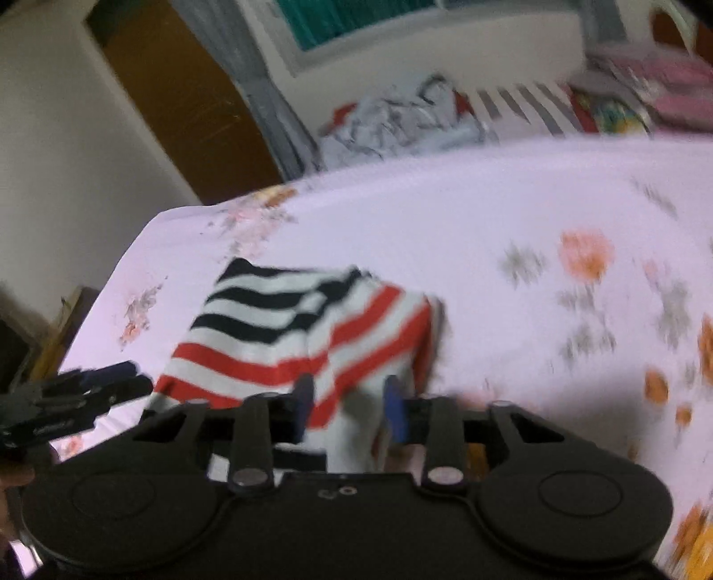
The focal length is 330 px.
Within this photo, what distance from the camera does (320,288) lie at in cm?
28.6

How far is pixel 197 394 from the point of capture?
9.77 inches

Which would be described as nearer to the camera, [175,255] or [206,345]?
[206,345]

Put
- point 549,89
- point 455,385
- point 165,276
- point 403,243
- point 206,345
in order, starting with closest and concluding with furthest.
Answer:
point 455,385 < point 206,345 < point 403,243 < point 165,276 < point 549,89

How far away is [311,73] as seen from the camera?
1485 mm

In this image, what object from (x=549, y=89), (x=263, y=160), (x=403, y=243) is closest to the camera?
(x=403, y=243)

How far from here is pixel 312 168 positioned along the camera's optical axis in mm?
1701

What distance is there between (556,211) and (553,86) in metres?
1.46

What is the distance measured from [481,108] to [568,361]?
4.481 ft

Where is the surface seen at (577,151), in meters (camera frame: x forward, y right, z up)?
(0.315, 0.285, 0.192)

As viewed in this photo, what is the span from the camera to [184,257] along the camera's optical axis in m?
0.52

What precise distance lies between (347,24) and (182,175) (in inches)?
64.59

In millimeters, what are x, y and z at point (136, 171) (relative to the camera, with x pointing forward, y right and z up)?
(1930, -1576, 966)

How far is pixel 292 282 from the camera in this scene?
31.6 cm

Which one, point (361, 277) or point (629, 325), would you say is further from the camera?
point (361, 277)

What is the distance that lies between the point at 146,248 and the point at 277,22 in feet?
5.10

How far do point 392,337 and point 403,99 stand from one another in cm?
122.0

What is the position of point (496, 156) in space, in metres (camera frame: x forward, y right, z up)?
(0.371, 0.187, 0.190)

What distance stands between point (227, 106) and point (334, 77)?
27.79 inches

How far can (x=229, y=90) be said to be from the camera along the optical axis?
1.60 metres

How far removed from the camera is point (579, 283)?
222 millimetres

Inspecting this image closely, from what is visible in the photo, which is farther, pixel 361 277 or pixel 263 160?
pixel 263 160

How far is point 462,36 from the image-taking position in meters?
1.15
